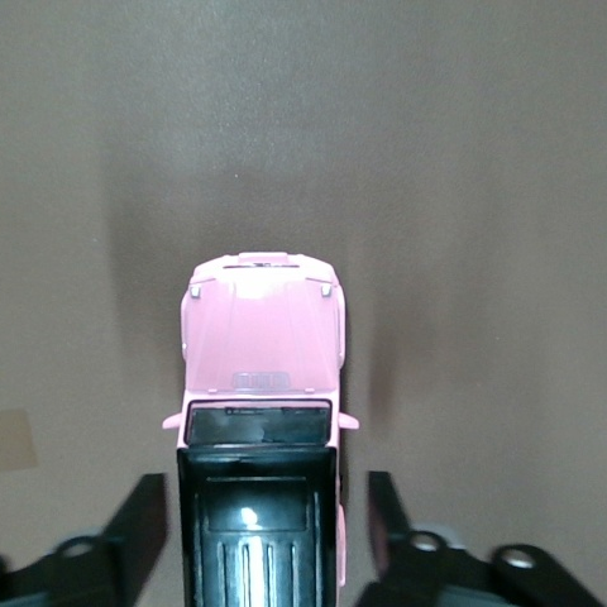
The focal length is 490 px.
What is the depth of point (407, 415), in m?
0.18
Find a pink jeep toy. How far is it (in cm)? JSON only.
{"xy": [259, 423], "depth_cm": 13.4}
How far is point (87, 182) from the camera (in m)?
0.17
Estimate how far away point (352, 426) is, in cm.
16.9
